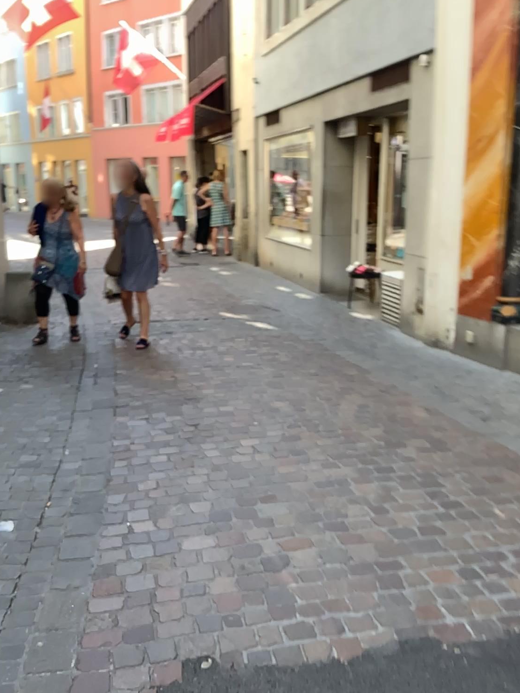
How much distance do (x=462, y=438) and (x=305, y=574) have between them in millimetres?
1867

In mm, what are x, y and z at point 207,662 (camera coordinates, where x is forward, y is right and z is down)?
(2216, -156, 943)

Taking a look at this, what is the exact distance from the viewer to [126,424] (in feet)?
14.9

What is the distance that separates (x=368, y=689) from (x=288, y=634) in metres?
0.36

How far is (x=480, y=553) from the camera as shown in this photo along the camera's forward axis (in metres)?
2.86

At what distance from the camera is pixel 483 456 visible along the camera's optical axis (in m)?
3.98

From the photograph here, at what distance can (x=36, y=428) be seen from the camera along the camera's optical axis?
446 centimetres

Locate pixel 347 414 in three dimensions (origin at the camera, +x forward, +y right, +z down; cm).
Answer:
(466, 54, 42)

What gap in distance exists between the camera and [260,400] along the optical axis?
4973 millimetres

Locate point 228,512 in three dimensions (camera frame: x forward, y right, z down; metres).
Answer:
(3.26, -0.14, 0.72)

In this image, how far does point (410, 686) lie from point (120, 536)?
1.40 m

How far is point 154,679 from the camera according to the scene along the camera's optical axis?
7.02 ft

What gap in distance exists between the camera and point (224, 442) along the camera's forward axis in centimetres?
417

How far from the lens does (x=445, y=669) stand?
2.15 metres

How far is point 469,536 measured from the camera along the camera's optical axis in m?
3.01
